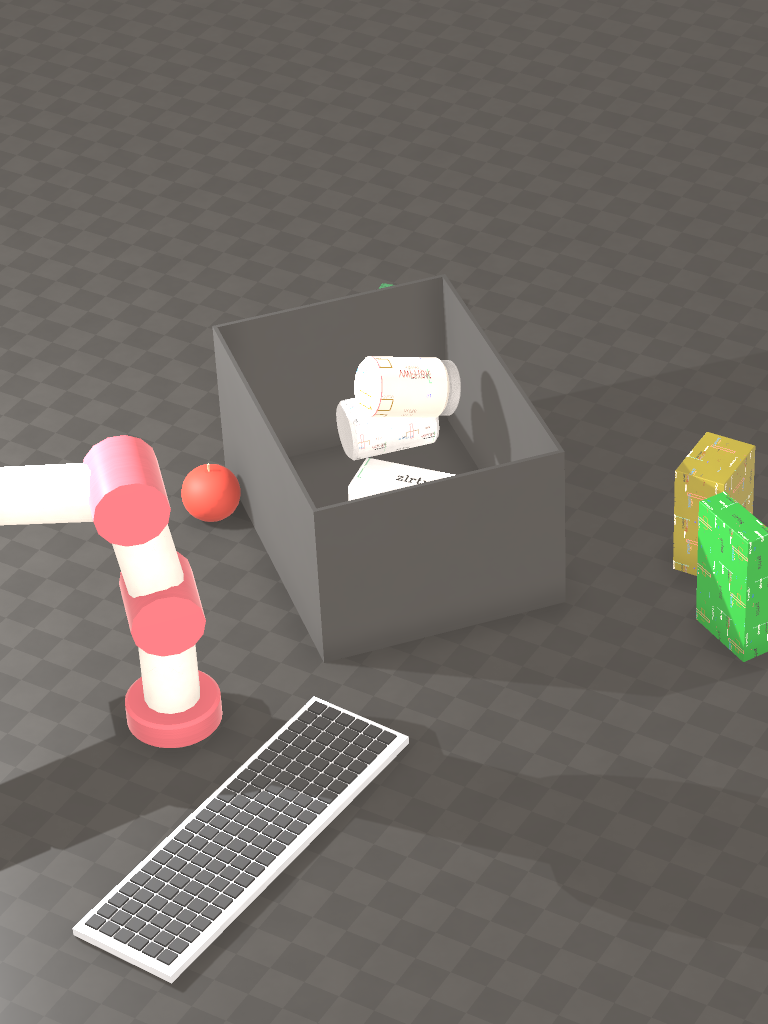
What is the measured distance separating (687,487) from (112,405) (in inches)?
32.27

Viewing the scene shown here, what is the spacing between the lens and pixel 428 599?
3.524 metres

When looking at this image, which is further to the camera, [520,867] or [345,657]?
[345,657]

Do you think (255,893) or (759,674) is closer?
(255,893)

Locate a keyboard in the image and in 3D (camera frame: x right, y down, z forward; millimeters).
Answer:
(240, 839), at (-154, 352, 3278)

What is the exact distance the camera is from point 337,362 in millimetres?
3785

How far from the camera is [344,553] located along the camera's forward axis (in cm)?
344.3

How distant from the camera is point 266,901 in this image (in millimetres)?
3222

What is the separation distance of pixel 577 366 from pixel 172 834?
1.000m

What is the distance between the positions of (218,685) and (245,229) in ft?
3.219

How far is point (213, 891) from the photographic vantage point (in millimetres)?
3213

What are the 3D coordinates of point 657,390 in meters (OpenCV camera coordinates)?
(0.353, -0.157, 3.931)

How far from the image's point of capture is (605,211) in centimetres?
428.1

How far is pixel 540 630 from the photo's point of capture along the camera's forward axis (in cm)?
355.8

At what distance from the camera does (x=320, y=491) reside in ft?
12.417

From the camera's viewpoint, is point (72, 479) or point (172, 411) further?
point (172, 411)

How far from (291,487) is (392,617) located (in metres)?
0.194

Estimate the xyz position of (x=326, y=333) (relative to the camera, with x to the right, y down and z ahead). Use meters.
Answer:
(-0.071, -0.220, 3.754)
